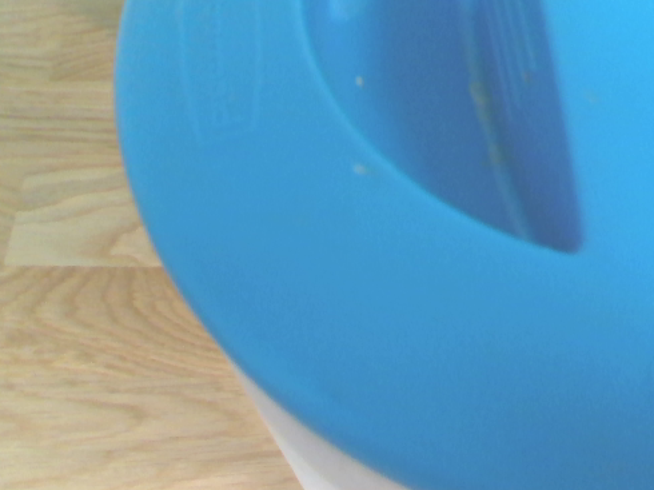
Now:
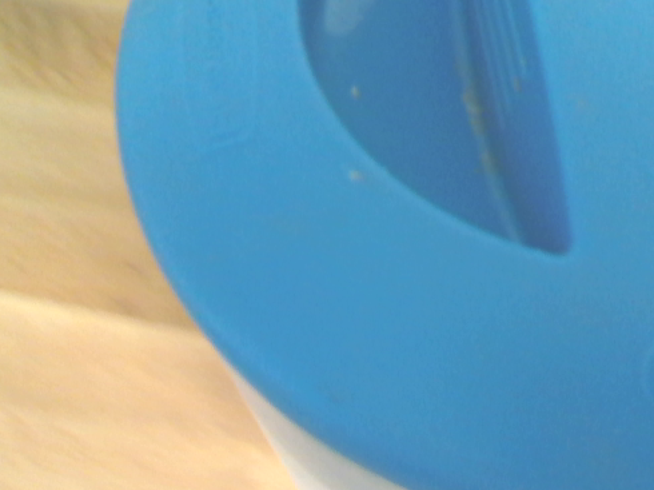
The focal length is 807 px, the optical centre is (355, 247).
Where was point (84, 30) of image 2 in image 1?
out of view
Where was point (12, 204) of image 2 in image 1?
out of view
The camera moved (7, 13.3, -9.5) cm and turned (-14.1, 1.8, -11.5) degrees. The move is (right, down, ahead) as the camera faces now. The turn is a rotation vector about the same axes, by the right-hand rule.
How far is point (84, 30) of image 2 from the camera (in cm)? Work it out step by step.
Match in image 1: out of view, so can't triangulate
Estimated depth ≈ 40.9 cm
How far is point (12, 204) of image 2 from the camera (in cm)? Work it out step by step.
Match in image 1: out of view, so can't triangulate
Estimated depth ≈ 38.2 cm
